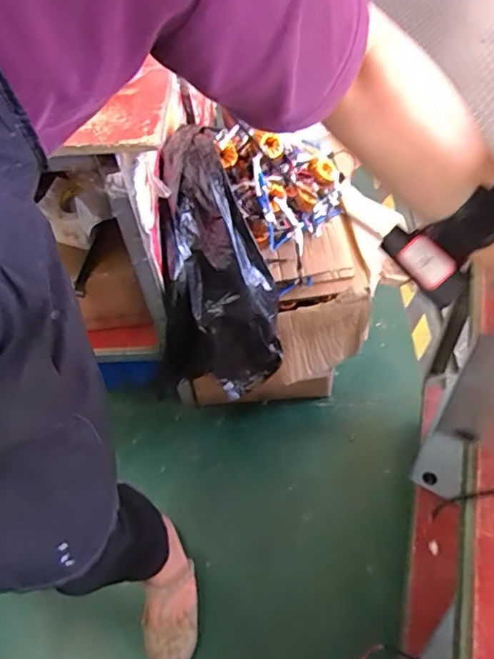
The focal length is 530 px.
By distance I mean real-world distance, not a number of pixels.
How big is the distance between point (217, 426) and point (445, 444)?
1.743ft

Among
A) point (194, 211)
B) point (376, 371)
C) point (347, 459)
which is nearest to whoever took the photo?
point (194, 211)

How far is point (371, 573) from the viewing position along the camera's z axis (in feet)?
3.453

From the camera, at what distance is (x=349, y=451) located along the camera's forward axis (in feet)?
3.996

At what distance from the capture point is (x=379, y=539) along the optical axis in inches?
43.03

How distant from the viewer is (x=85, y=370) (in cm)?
49.5

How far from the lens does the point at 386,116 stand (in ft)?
1.162

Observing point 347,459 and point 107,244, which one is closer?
point 107,244

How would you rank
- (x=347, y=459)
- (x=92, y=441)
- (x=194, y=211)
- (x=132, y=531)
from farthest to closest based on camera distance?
(x=347, y=459) → (x=194, y=211) → (x=132, y=531) → (x=92, y=441)

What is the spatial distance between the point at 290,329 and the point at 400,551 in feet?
1.631

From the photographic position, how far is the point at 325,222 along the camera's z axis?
106.5 centimetres

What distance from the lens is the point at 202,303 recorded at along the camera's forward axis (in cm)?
98.3

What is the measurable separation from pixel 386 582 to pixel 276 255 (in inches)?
26.76

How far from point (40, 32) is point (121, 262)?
838 millimetres

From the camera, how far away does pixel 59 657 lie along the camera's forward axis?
1.048 metres

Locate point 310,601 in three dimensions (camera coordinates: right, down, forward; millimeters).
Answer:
(125, 536, 1056)

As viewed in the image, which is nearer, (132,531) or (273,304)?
(132,531)

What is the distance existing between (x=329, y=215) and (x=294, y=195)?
0.273 ft

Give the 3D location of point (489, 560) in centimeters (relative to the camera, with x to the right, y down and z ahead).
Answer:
(24.9, 23.6, 54.5)

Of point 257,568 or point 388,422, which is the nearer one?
point 257,568

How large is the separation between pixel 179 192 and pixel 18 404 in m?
0.641

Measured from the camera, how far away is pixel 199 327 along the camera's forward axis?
3.247 feet

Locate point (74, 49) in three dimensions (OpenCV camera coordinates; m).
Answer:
(-0.067, -0.109, 0.204)
